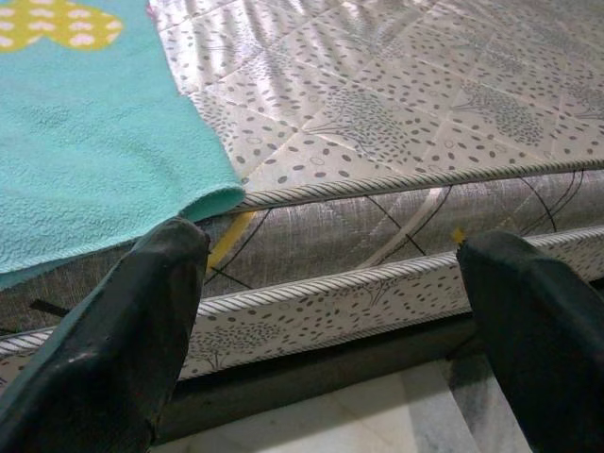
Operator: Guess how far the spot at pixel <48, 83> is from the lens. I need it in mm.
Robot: 295
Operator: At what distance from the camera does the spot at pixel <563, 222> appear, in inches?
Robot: 14.1
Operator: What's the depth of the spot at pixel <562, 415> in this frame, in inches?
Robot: 2.6
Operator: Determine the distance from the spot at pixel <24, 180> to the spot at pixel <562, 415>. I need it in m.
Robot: 0.275
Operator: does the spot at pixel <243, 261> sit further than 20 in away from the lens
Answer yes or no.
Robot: No
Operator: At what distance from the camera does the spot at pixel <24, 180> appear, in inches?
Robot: 9.1
